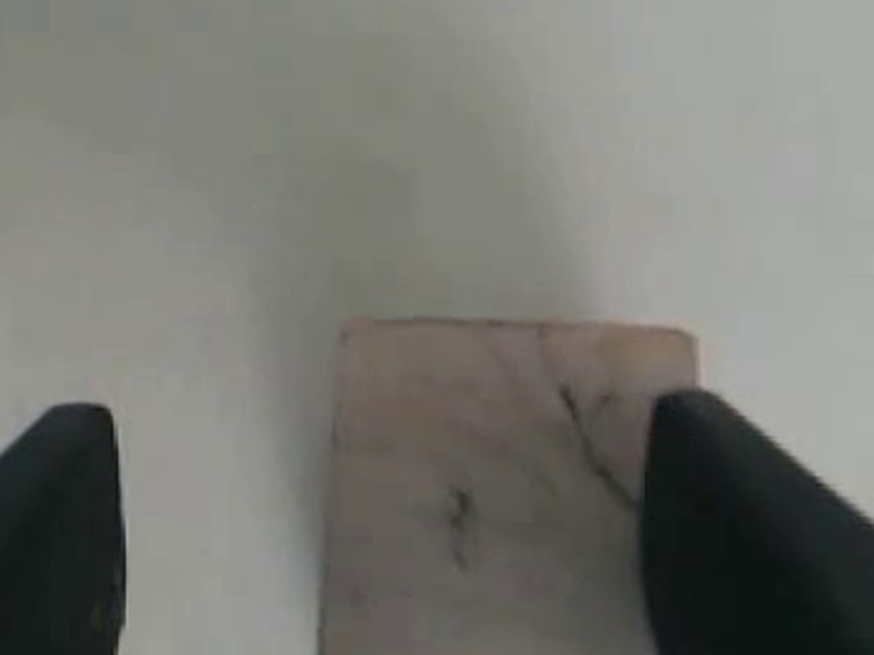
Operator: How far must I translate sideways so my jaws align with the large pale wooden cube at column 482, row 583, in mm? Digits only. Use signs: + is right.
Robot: 10
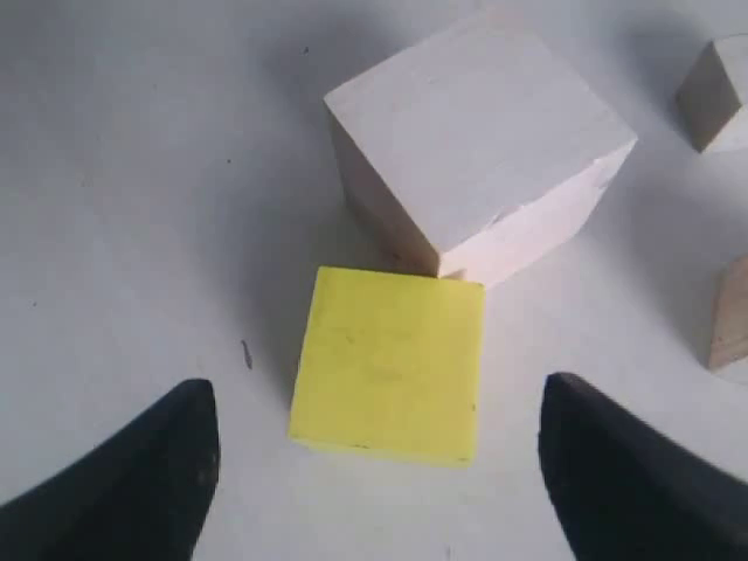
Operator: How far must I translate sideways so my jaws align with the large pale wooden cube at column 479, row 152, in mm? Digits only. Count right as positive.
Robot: 36
